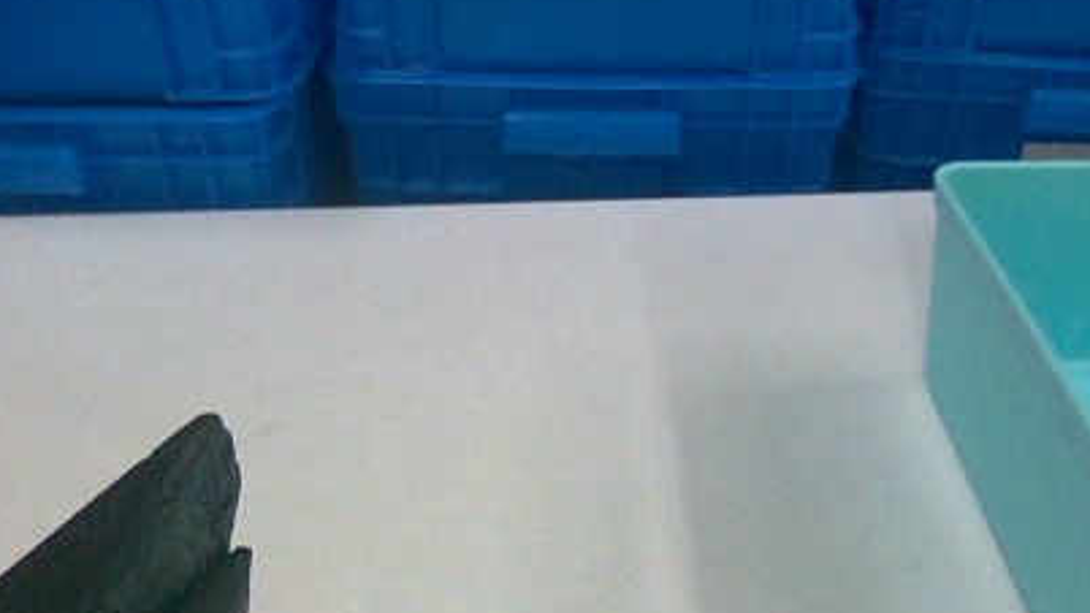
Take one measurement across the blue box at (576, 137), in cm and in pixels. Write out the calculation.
True size ≈ 29.1 cm
Opposite edges: (348, 136), (833, 139)
Size in pixels = sqrt((833 - 348)^2 + (139 - 136)^2) = 485 px
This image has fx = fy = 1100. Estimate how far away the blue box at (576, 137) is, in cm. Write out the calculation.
Depth = focal length * true size / size in pixels = 1100 * 29.1 / 485 = 66.0 cm
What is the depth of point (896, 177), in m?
0.71
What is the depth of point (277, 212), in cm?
60.2
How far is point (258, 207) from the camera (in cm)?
62.0
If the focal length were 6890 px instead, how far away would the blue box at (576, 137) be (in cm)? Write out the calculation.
Depth = focal length * true size / size in pixels = 6890 * 29.1 / 485 = 413.4 cm
